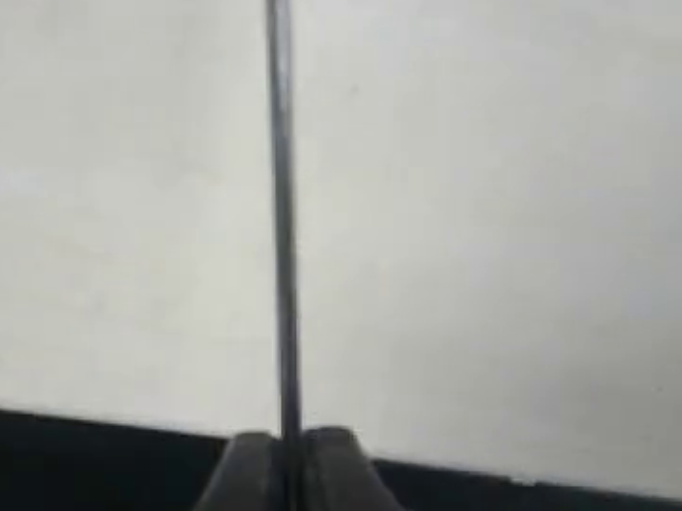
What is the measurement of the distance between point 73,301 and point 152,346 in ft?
0.062

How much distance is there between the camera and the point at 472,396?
0.697 ft

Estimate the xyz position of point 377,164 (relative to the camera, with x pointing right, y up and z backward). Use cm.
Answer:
(0.7, 1.8, -18.4)

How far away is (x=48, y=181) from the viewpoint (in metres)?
0.171

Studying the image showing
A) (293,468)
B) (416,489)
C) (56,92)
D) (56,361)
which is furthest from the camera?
(416,489)

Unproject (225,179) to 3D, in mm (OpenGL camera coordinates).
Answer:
(-22, 15, -179)

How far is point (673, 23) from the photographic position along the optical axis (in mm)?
185

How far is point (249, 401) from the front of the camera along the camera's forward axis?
0.659 feet

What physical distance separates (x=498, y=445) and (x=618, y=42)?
0.093 meters

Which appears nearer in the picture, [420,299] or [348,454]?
[348,454]

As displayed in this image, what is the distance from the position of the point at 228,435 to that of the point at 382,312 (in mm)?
44

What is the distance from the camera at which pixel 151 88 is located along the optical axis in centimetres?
16.9

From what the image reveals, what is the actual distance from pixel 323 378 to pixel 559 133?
0.070 metres

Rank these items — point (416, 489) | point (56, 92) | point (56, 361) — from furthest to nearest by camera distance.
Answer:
point (416, 489) → point (56, 361) → point (56, 92)

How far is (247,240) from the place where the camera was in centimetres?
18.5

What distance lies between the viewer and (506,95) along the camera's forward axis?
0.184 metres

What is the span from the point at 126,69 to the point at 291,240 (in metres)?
0.047

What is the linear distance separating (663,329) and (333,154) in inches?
3.49

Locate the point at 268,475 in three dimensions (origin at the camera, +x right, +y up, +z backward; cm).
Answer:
(-0.8, -2.4, -10.1)

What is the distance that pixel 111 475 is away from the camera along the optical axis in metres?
0.202

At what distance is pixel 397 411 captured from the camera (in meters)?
0.210

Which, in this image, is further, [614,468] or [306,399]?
[614,468]

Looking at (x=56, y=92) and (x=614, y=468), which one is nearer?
(x=56, y=92)
